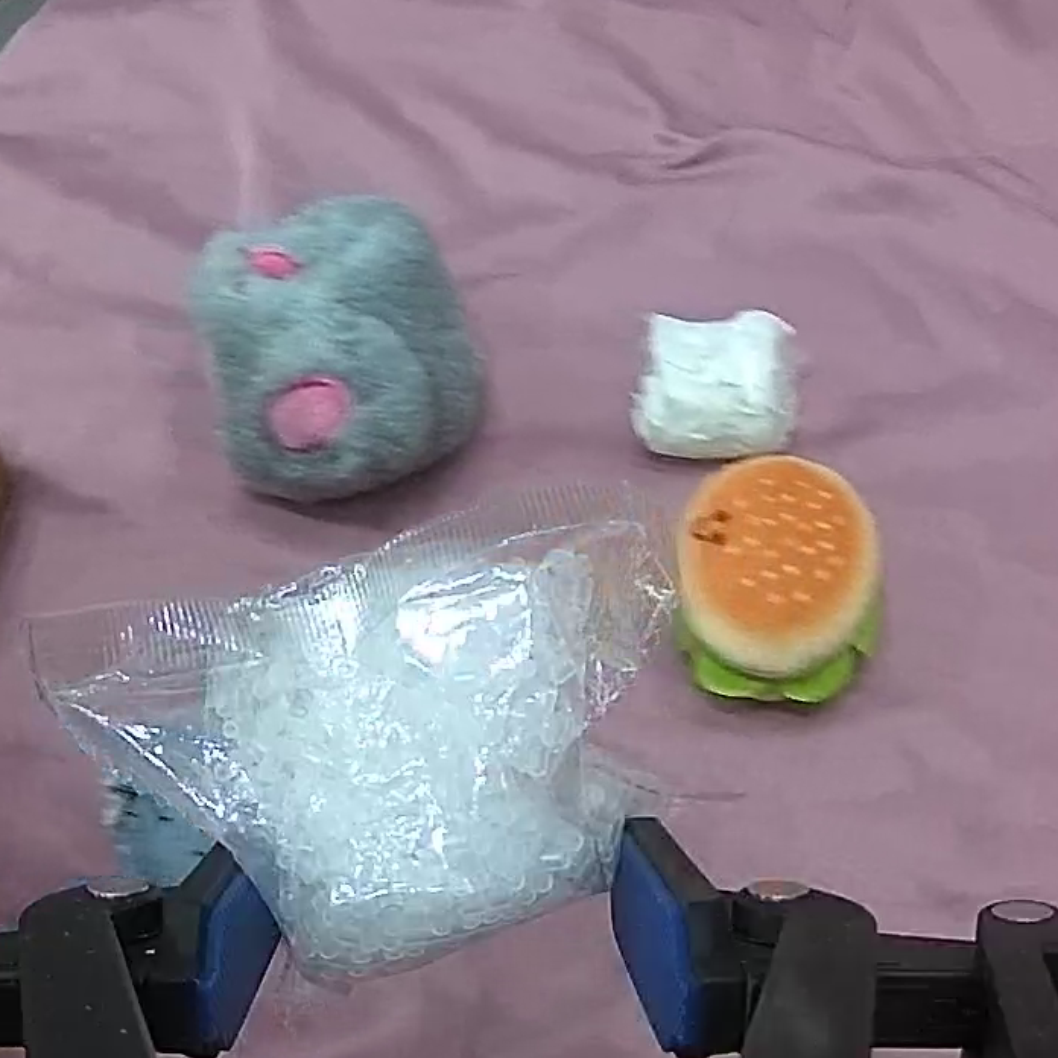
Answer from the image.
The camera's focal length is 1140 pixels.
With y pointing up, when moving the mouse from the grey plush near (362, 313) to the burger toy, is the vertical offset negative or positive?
negative
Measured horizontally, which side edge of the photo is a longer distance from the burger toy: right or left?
left
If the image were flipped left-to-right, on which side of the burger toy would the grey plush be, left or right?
right
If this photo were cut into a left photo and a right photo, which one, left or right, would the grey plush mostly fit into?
left
